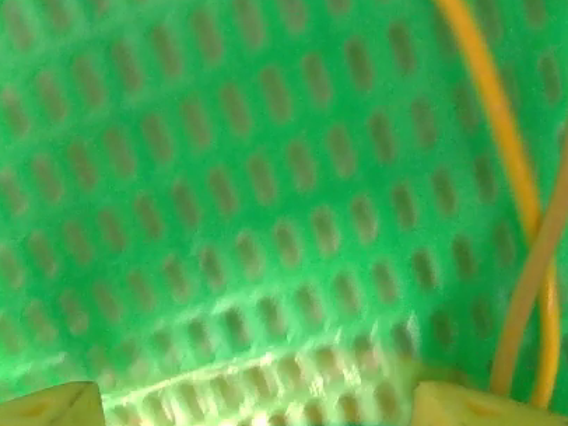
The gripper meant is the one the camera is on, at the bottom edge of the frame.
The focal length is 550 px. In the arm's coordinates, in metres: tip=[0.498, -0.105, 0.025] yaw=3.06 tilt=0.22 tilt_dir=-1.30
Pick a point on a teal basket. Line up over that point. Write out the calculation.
Teal basket: at (150, 139)
Spot straight below the gripper: (261, 384)
Offset right in the picture: about -0.018 m
Offset up in the picture: about 0.045 m
Picture right, in the arm's axes = (cos(yaw), sin(yaw)) = (cos(3.06), sin(3.06)) = (-0.997, 0.082)
Picture up, in the arm's axes = (-sin(yaw), cos(yaw)) = (-0.082, -0.997)
Move = offset right * picture right + offset up * picture up = -0.018 * (-0.997, 0.082) + 0.045 * (-0.082, -0.997) = (0.014, -0.046) m
New position = tip + move = (0.498, -0.105) + (0.014, -0.046) = (0.512, -0.151) m
Length of the move = sqrt(0.014^2 + (-0.046)^2) = 0.048 m
Lined up before the move (within 0.02 m)? 0.048 >= 0.02, so no
